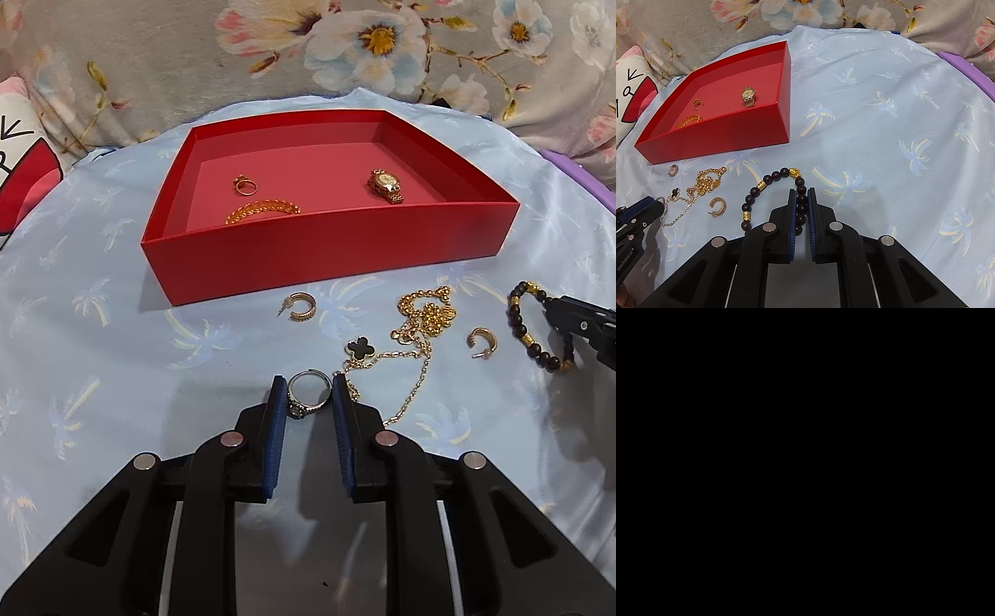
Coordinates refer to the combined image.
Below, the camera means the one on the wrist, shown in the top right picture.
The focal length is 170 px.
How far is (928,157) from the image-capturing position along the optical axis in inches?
5.23

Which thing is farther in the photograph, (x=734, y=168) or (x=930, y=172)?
(x=734, y=168)

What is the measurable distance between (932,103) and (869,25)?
1.181ft

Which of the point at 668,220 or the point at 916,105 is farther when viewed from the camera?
the point at 916,105

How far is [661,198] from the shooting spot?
0.145 metres

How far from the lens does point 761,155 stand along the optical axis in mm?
166

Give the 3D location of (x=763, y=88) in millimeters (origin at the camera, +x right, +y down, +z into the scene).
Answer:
(-69, -107, 253)

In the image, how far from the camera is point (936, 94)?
197 millimetres

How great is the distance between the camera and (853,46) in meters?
0.295

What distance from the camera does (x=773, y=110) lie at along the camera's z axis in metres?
0.137

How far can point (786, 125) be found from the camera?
16.6 cm

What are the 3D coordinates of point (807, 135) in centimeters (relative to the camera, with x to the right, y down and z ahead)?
(0.2, -1.9, 17.3)

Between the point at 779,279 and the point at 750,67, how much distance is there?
1.211 ft

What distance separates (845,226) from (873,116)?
0.140 metres

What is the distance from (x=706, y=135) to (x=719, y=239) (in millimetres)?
125

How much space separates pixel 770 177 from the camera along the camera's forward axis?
0.142 m

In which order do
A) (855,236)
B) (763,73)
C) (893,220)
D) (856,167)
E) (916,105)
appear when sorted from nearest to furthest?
1. (855,236)
2. (893,220)
3. (856,167)
4. (916,105)
5. (763,73)
